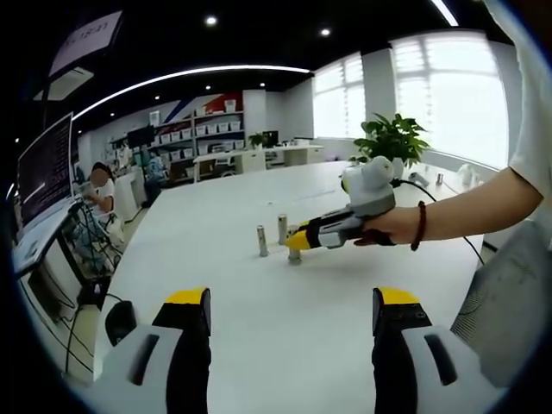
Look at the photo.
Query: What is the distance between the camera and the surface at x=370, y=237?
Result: I'd say 26.4 cm.
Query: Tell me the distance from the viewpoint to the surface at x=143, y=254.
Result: The surface at x=143, y=254 sits about 33.6 cm away.
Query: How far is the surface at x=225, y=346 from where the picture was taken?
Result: 17.0 cm.
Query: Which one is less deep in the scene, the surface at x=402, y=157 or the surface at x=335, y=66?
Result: Closer: the surface at x=402, y=157
